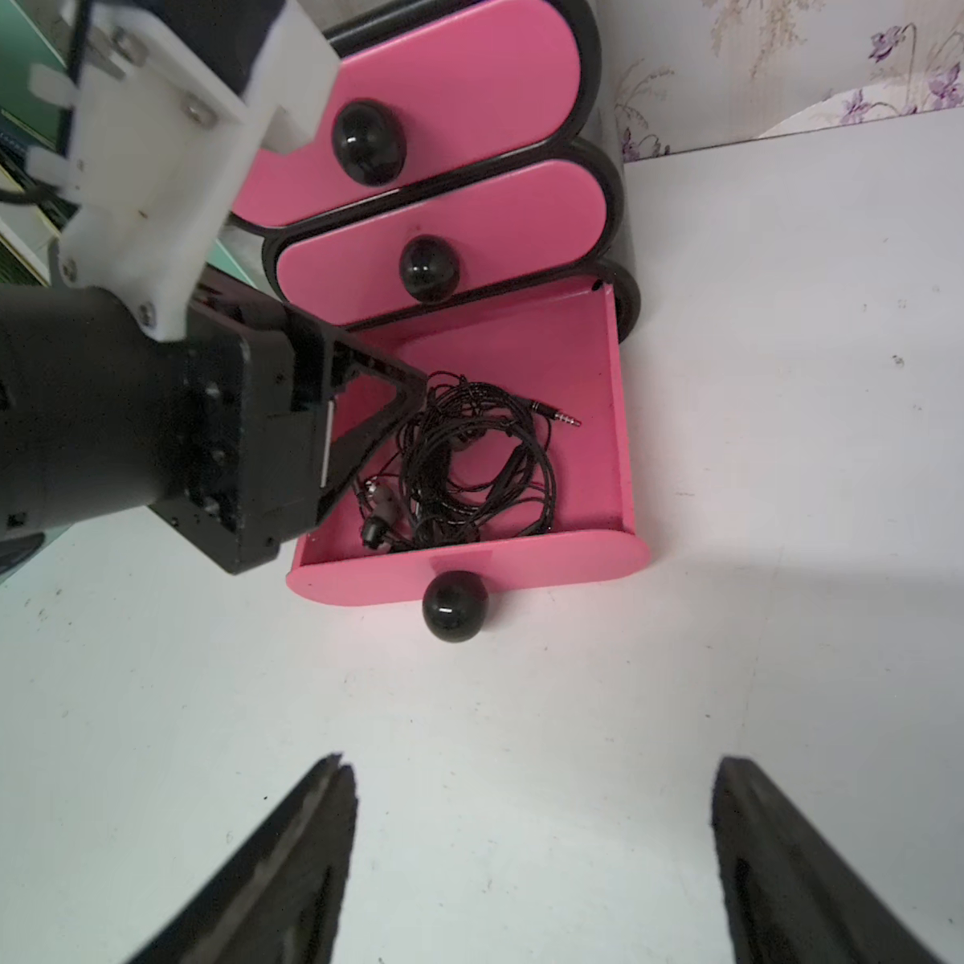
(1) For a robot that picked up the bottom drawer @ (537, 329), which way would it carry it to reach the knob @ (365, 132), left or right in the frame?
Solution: left
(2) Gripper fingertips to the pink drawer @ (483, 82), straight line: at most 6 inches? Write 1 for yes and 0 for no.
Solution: 0
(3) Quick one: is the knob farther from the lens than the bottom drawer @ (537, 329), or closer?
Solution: closer
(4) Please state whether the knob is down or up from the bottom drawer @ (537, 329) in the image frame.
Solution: up
